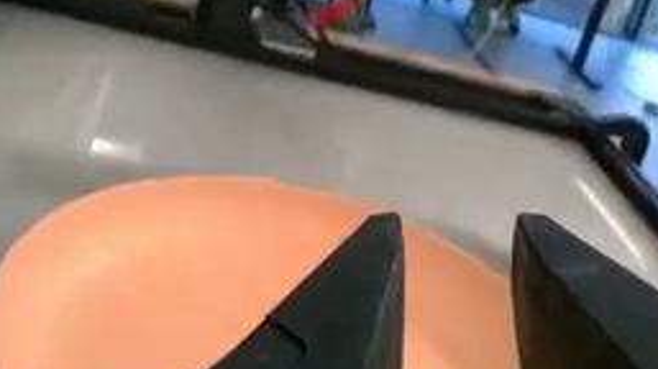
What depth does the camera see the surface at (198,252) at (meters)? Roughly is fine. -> Approx. 0.48 meters
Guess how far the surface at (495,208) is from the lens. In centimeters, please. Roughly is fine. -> Approx. 70 centimeters
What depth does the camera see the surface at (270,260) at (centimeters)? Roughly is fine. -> Approx. 49 centimeters
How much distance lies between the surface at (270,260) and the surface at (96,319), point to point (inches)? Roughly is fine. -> Approx. 5 inches
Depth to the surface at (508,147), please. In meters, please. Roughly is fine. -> Approx. 0.85 meters
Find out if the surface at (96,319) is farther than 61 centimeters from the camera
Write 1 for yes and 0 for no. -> 0
